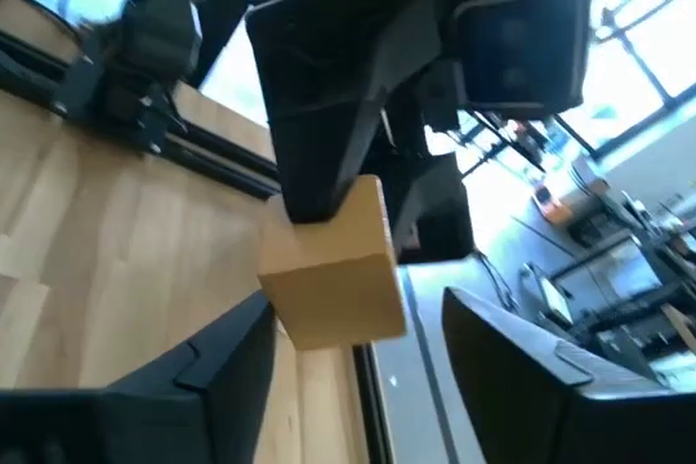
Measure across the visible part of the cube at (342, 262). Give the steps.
Physical span ≈ 3.3 cm
Edge pixels: (258, 279), (395, 253)
Span in pixels = sqrt((395 - 258)^2 + (279 - 253)^2) = 139 px
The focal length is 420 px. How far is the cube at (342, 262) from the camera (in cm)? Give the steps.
Depth = focal length * physical span / span in pixels = 420 * 3.3 / 139 = 10.0 cm
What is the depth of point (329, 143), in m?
0.110
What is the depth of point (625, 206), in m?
3.065
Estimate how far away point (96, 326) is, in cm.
37.6
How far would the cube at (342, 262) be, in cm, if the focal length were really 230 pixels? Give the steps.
Depth = focal length * physical span / span in pixels = 230 * 3.3 / 139 = 5.5 cm
